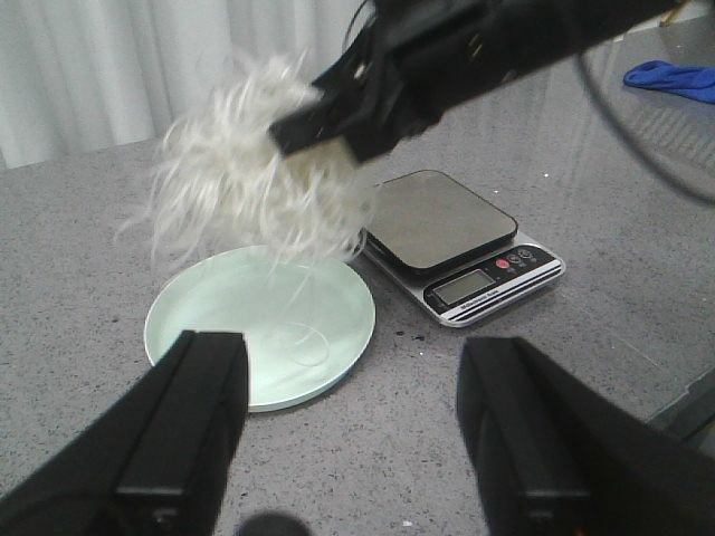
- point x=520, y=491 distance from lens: 7.6 centimeters
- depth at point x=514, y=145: 74.3 centimeters
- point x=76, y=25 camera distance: 65.4 centimeters
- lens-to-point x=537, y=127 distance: 79.0 centimeters
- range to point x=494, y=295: 46.5 centimeters
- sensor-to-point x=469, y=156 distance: 71.8 centimeters
